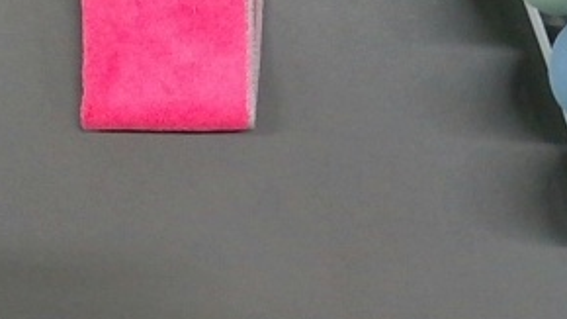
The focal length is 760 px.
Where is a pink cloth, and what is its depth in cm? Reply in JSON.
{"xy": [171, 18], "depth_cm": 50.7}
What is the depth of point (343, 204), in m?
0.549
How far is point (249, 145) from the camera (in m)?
0.543
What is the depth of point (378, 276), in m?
0.560
